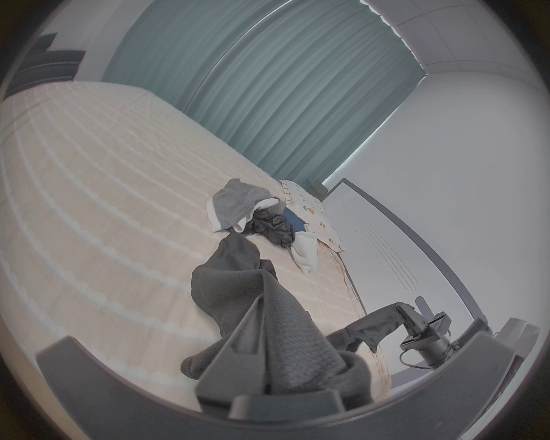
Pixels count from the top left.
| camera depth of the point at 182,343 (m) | 0.157 |
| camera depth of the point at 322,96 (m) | 1.199 |
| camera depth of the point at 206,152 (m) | 0.702 |
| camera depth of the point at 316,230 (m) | 0.869 |
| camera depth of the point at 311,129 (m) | 1.391 |
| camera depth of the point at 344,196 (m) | 1.199 |
